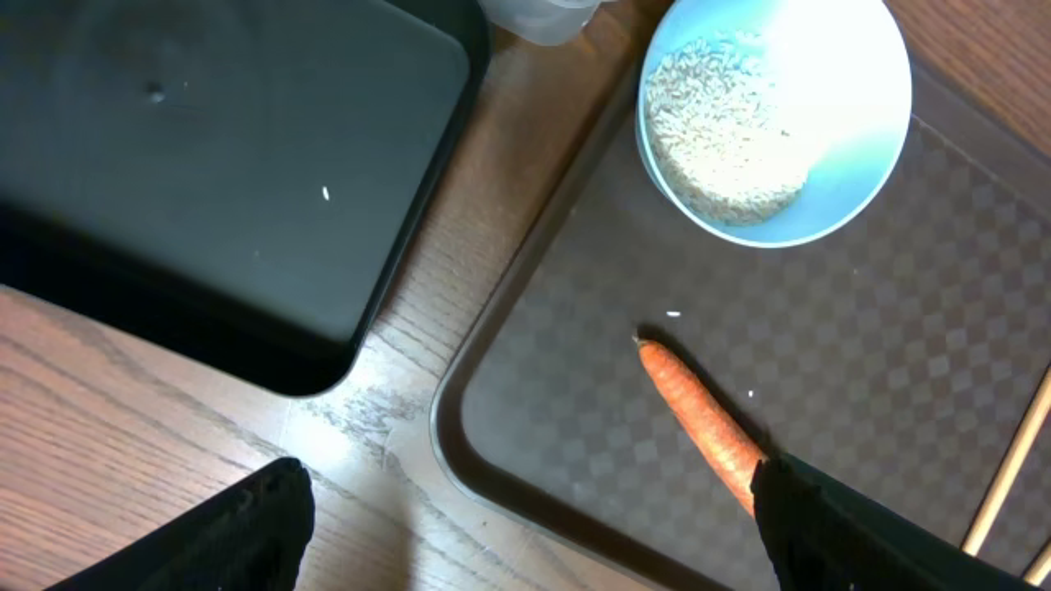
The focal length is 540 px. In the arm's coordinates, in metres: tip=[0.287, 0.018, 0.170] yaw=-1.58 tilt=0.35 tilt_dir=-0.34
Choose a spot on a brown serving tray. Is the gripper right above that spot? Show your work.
Brown serving tray: at (542, 329)
Where the gripper would land: (488, 319)
Error right in the image ≈ 0.028 m
Error up in the image ≈ -0.006 m
Image right, in the arm's axes = (cos(yaw), sin(yaw)) = (cos(-1.58), sin(-1.58)) = (-0.009, -1.000)
Image up, in the arm's axes = (-sin(yaw), cos(yaw)) = (1.000, -0.009)
Move = error right × image right + error up × image up = 0.028 × (-0.009, -1.000) + (-0.006) × (1.000, -0.009) = (-0.006, -0.028) m
Goal = tip + move = (0.287, 0.018) + (-0.006, -0.028) = (0.281, -0.010) m
Length of the move = √((-0.006)² + (-0.028)²) = 0.029 m
Lined up (within 0.02 m)? 0.029 ≥ 0.02, so no
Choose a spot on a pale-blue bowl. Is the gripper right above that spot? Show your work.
Pale-blue bowl: at (772, 114)
Where the gripper would land: (488, 319)
Error right in the image ≈ 0.137 m
Error up in the image ≈ 0.102 m
Image right, in the arm's axes = (cos(yaw), sin(yaw)) = (cos(-1.58), sin(-1.58)) = (-0.009, -1.000)
Image up, in the arm's axes = (-sin(yaw), cos(yaw)) = (1.000, -0.009)
Move = error right × image right + error up × image up = 0.137 × (-0.009, -1.000) + 0.102 × (1.000, -0.009) = (0.101, -0.138) m
Goal = tip + move = (0.287, 0.018) + (0.101, -0.138) = (0.388, -0.120) m
Length of the move = √(0.101² + (-0.138)²) = 0.171 m
Lined up (within 0.02 m)? 0.171 ≥ 0.02, so no
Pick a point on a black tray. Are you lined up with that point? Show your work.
Black tray: at (196, 164)
Where the gripper would land: (488, 319)
Error right in the image ≈ -0.138 m
Error up in the image ≈ 0.075 m
Image right, in the arm's axes = (cos(yaw), sin(yaw)) = (cos(-1.58), sin(-1.58)) = (-0.009, -1.000)
Image up, in the arm's axes = (-sin(yaw), cos(yaw)) = (1.000, -0.009)
Move = error right × image right + error up × image up = -0.138 × (-0.009, -1.000) + 0.075 × (1.000, -0.009) = (0.076, 0.137) m
Goal = tip + move = (0.287, 0.018) + (0.076, 0.137) = (0.363, 0.155) m
Length of the move = √(0.076² + 0.137²) = 0.157 m
Lined up (within 0.02 m)? 0.157 ≥ 0.02, so no
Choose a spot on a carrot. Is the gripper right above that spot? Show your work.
Carrot: at (698, 417)
Where the gripper would land: (488, 319)
Error right in the image ≈ 0.104 m
Error up in the image ≈ -0.048 m
Image right, in the arm's axes = (cos(yaw), sin(yaw)) = (cos(-1.58), sin(-1.58)) = (-0.009, -1.000)
Image up, in the arm's axes = (-sin(yaw), cos(yaw)) = (1.000, -0.009)
Move = error right × image right + error up × image up = 0.104 × (-0.009, -1.000) + (-0.048) × (1.000, -0.009) = (-0.049, -0.104) m
Goal = tip + move = (0.287, 0.018) + (-0.049, -0.104) = (0.238, -0.086) m
Length of the move = √((-0.049)² + (-0.104)²) = 0.115 m
Lined up (within 0.02 m)? 0.115 ≥ 0.02, so no
